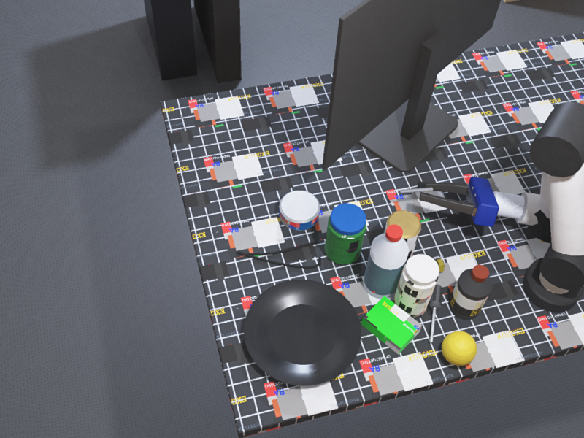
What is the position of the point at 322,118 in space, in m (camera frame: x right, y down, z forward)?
(0.071, -0.235, 1.717)

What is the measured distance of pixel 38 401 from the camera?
208.9cm

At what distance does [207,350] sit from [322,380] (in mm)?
942

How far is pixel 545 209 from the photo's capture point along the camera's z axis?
4.649ft

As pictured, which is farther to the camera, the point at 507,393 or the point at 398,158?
the point at 507,393

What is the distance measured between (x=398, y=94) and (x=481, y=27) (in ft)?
1.046

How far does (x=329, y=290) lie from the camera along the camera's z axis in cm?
142.7

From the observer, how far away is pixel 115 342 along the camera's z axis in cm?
220.4

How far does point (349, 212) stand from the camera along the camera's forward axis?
141.3cm

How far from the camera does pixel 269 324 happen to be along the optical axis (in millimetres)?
1394

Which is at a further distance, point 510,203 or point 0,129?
point 0,129

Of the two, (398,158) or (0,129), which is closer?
(398,158)

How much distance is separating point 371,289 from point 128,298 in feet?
3.605

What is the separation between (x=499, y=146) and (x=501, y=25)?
164.2 cm

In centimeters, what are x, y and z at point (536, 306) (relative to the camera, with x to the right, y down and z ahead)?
(48.2, 17.4, 144.5)

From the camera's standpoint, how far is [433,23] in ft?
4.760

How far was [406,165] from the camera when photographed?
1631mm
